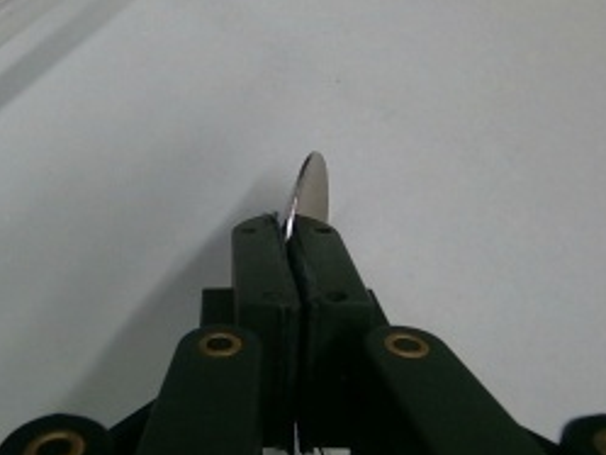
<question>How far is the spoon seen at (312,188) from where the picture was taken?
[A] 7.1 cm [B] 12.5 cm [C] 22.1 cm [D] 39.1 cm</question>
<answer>B</answer>
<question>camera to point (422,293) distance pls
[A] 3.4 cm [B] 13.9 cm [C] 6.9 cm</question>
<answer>B</answer>
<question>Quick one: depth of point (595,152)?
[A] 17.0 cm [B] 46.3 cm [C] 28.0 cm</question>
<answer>A</answer>
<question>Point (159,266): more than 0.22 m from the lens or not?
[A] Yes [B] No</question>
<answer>B</answer>
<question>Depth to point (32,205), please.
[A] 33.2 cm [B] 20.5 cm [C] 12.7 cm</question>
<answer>C</answer>
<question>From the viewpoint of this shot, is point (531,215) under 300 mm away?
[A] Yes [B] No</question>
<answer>A</answer>
